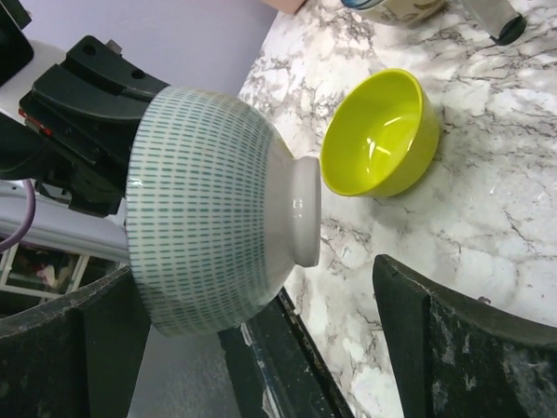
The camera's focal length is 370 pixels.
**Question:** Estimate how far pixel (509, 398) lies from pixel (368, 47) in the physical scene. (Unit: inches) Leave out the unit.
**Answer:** 17.2

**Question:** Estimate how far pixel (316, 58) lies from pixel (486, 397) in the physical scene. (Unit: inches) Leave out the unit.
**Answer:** 21.0

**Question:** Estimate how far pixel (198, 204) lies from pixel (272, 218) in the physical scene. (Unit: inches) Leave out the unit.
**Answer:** 1.1

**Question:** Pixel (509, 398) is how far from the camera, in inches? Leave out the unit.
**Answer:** 2.4

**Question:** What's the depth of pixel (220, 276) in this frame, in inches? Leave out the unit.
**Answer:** 4.9

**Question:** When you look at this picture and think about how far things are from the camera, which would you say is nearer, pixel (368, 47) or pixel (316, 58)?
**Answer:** pixel (368, 47)

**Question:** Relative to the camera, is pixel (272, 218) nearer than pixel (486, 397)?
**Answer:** nope

